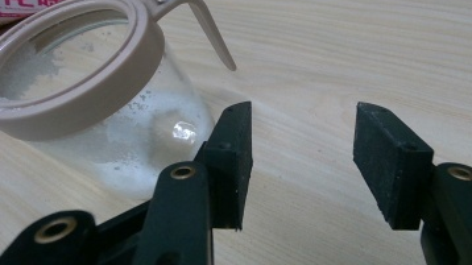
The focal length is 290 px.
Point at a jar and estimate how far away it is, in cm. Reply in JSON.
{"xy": [102, 103], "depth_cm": 11.0}
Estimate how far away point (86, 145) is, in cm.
12.0
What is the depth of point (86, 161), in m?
0.13
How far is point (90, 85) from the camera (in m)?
0.10
